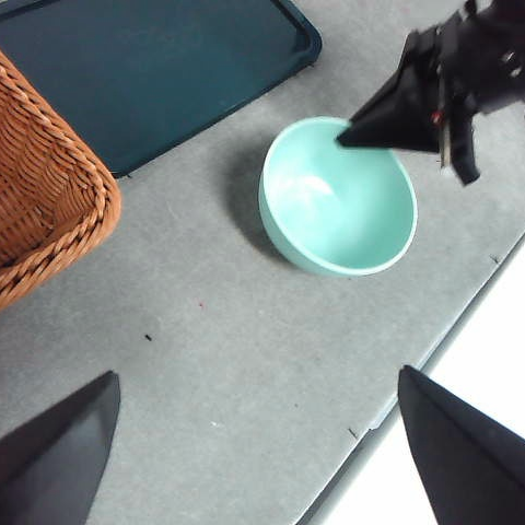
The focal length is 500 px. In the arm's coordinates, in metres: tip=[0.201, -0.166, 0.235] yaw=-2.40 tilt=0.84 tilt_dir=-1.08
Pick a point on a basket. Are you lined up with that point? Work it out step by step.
Basket: pixel (1, 219)
Going straight down, the gripper lands at: (172, 455)
Offset right in the picture ~ -0.121 m
Offset up in the picture ~ 0.138 m
Picture right, in the arm's axes = (cos(yaw), sin(yaw)) = (cos(-2.40), sin(-2.40)) = (-0.737, -0.675)
Picture up, in the arm's axes = (-sin(yaw), cos(yaw)) = (0.675, -0.737)
Move = offset right * picture right + offset up * picture up = -0.121 * (-0.737, -0.675) + 0.138 * (0.675, -0.737) = (0.182, -0.020) m
Target = tip + move = (0.201, -0.166) + (0.182, -0.020) = (0.383, -0.186) m
Length of the move = sqrt(0.182**2 + (-0.020)**2) = 0.183 m
Lined up (within 0.02 m)? 0.183 >= 0.02, so no
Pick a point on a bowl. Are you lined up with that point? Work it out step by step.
Bowl: pixel (340, 208)
Going straight down, the gripper lands at: (172, 455)
Offset right in the picture ~ 0.125 m
Offset up in the picture ~ 0.195 m
Picture right, in the arm's axes = (cos(yaw), sin(yaw)) = (cos(-2.40), sin(-2.40)) = (-0.737, -0.675)
Picture up, in the arm's axes = (-sin(yaw), cos(yaw)) = (0.675, -0.737)
Move = offset right * picture right + offset up * picture up = 0.125 * (-0.737, -0.675) + 0.195 * (0.675, -0.737) = (0.040, -0.228) m
Target = tip + move = (0.201, -0.166) + (0.040, -0.228) = (0.241, -0.394) m
Length of the move = sqrt(0.040**2 + (-0.228)**2) = 0.231 m
Lined up (within 0.02 m)? 0.231 >= 0.02, so no
